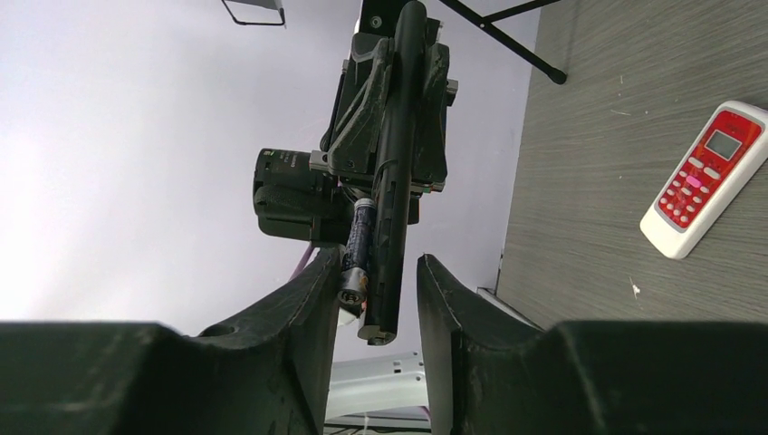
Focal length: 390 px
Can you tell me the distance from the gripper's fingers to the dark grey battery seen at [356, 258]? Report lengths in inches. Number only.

0.7

